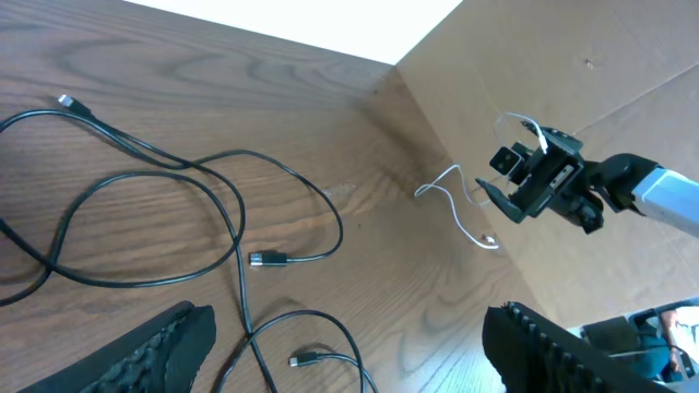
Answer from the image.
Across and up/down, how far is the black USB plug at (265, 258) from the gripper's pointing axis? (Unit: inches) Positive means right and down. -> [-3.7, 6.3]
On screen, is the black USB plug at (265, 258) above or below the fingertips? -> above
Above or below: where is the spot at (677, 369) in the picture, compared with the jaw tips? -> below
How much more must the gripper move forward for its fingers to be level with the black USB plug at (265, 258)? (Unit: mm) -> 248
